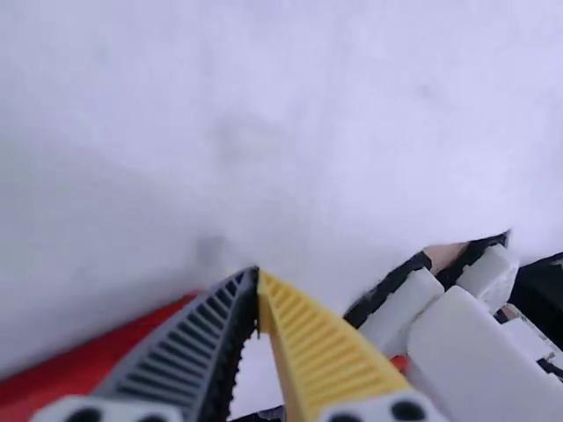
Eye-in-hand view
The photo places the red strip at [80, 361] at a depth of 12.1 centimeters.
From the viewpoint of this photo, the surface at [207, 353] is 9.1 centimeters away.
The estimated distance from the surface at [320, 344] to the red strip at [80, 361] is 7.6 centimeters.
The distance from the camera to the surface at [278, 139] comes out to 10.9 centimeters.
Seen from the camera, the surface at [32, 61] lies at a depth of 7.3 centimeters.
Of the surface at [274, 378] and the surface at [320, 344], the one sitting further away is the surface at [274, 378].
